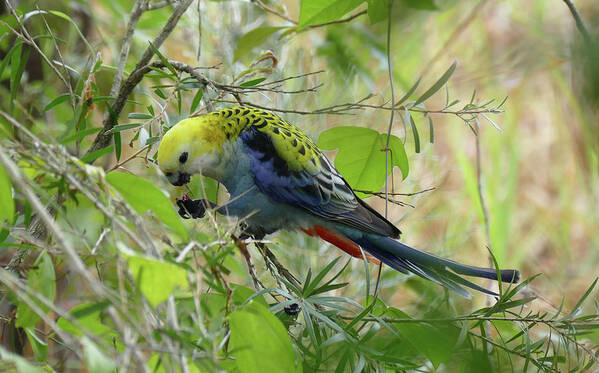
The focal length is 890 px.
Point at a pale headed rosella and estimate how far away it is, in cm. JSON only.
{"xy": [293, 191], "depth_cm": 65.6}
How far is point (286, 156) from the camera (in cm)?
64.7
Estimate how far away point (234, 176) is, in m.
0.661
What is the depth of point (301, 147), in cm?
64.8
